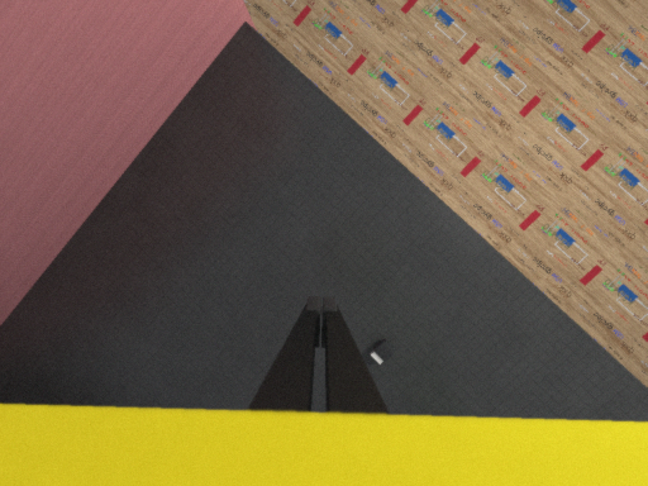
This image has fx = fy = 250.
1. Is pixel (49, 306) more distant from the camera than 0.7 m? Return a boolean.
false
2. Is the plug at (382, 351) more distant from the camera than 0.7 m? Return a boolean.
false
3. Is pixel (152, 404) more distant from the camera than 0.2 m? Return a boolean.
true
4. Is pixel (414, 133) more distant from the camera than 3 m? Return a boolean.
false
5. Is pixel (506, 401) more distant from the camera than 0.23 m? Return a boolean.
true
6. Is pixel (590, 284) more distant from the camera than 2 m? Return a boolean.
false
